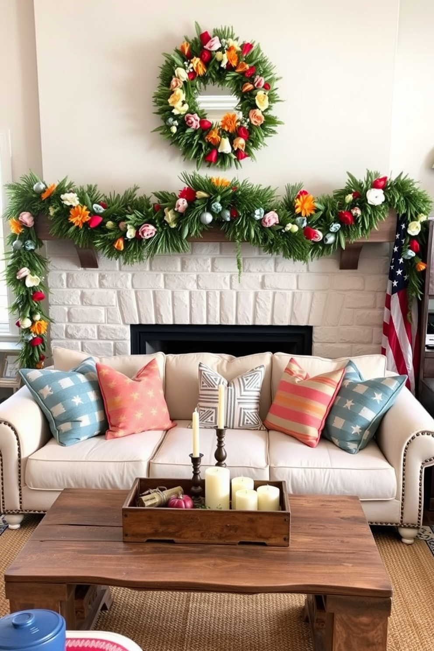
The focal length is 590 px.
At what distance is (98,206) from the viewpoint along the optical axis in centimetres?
327

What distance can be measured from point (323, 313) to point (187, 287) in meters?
0.83

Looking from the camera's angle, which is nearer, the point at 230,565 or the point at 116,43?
the point at 230,565

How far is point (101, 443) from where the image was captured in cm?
282

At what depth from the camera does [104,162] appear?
3.46 metres

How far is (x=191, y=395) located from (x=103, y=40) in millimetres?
2050

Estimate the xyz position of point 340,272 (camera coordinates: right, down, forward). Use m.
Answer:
(0.73, -0.31, 3.50)

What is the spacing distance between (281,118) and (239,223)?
669mm

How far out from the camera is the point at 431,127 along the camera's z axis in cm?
346

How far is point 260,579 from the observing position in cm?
168

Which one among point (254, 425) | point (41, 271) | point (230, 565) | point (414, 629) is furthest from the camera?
point (41, 271)

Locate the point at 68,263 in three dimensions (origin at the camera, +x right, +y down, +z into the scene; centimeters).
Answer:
(-91, -38, 362)

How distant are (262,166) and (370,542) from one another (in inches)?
87.1

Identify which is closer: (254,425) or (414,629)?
(414,629)

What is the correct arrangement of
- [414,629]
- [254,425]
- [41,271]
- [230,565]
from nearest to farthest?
[230,565] → [414,629] → [254,425] → [41,271]

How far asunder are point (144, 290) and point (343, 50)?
1756 mm

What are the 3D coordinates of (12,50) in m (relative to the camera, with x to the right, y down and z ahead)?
(-1.22, -1.64, 3.54)

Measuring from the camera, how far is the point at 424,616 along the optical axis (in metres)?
2.18

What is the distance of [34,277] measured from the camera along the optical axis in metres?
3.47

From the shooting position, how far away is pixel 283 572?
1.71 m

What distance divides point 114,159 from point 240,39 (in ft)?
3.18

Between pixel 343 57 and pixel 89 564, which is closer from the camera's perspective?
pixel 89 564

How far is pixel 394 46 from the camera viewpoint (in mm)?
3238
